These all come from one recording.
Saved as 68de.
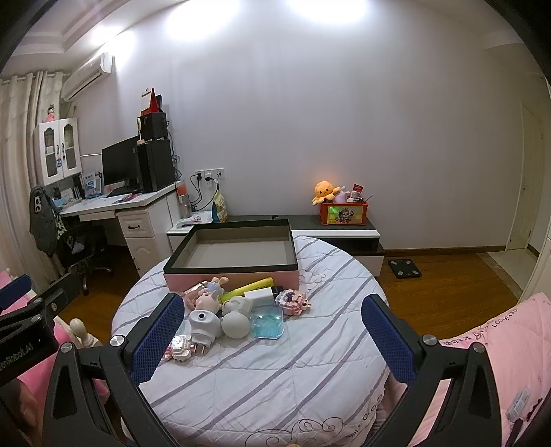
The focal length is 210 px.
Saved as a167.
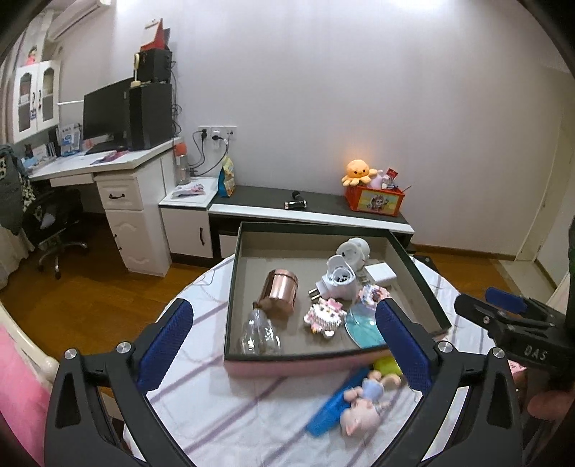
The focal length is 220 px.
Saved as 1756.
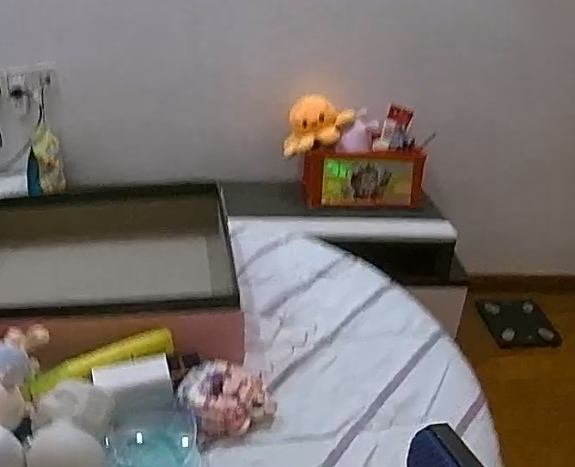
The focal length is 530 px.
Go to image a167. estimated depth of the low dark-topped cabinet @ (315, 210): 1.197 m
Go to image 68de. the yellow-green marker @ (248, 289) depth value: 0.373 m
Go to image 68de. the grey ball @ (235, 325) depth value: 0.301 m
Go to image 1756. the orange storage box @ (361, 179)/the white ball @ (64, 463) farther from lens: The orange storage box
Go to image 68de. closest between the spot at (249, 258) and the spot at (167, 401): The spot at (167, 401)
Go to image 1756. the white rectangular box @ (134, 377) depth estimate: 0.312 m
